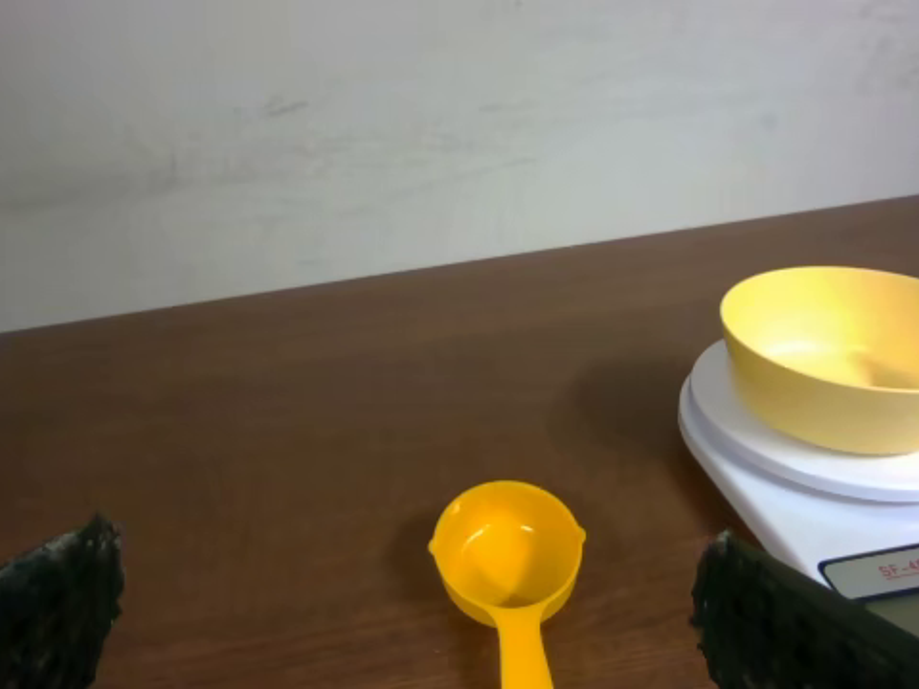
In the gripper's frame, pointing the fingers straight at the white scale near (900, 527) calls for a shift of 8.2 inches right and 4.5 inches down.
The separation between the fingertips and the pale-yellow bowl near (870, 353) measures 13.7 inches.
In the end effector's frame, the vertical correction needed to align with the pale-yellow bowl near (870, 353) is 3.1 inches down.
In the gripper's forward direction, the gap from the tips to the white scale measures 5.3 inches.
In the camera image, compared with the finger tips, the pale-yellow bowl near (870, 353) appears higher.
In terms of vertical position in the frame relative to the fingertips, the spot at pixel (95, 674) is further down.
